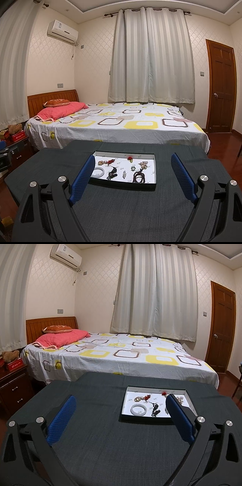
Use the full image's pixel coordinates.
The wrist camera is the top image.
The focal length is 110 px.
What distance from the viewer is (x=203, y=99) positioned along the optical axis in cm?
178.7

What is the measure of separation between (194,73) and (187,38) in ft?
2.43

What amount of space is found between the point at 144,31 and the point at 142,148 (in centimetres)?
214.1

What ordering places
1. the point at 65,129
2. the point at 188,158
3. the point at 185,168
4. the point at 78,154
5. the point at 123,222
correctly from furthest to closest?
the point at 65,129, the point at 78,154, the point at 188,158, the point at 123,222, the point at 185,168

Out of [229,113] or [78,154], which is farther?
[229,113]

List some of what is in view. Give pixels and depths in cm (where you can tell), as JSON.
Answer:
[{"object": "bed", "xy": [113, 121], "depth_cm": 105.5}, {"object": "red ornament", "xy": [130, 158], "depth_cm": 56.3}, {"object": "door", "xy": [222, 87], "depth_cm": 157.7}, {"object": "shallow tray", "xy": [151, 181]}, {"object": "pale bangle", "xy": [100, 171]}]

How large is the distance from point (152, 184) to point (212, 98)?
228.1 cm

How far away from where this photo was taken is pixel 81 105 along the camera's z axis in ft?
6.10

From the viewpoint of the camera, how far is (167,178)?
40.1 centimetres

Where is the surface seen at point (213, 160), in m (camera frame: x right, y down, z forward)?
(0.484, 0.206, 0.428)

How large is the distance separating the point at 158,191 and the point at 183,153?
0.33m

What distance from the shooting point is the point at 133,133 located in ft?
2.60

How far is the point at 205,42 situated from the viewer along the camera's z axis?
1.43 metres

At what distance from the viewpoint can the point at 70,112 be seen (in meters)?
1.58

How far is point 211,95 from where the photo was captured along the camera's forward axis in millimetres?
1698

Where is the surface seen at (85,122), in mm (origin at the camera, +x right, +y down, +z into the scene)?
(-348, 17, 1072)

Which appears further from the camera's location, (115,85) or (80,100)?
(80,100)

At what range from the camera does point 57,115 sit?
1.33 metres
